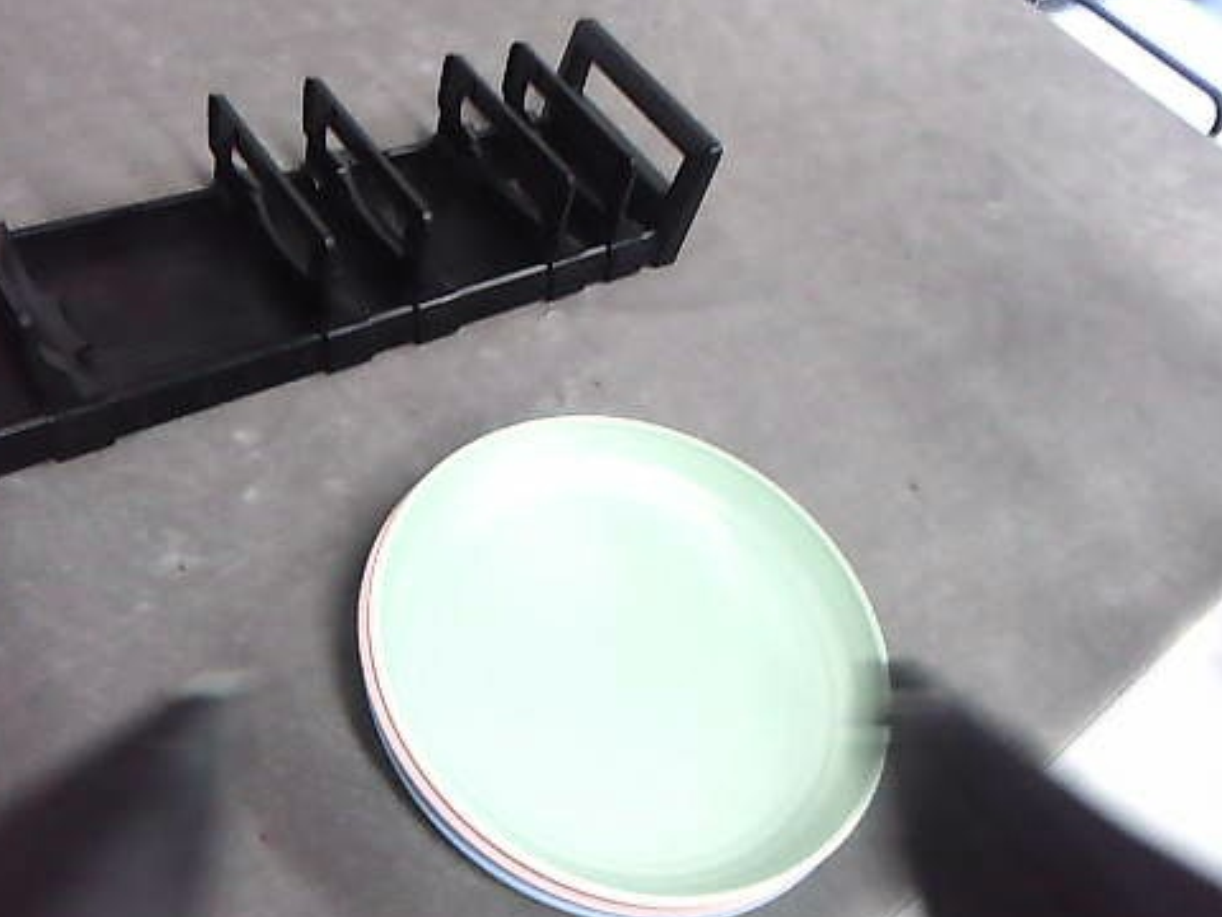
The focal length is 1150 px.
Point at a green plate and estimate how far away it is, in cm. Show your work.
Location: (627, 653)
Edge pixels: (435, 468), (823, 855)
Apparent size = sqrt((823 - 435)^2 + (855 - 468)^2) = 548 px
Real size: about 20.3 cm
Depth = focal length * real size / apparent size = 1150 * 20.3 / 548 = 42.6 cm
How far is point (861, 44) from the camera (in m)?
0.873
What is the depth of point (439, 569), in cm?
45.9
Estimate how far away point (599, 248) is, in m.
0.602
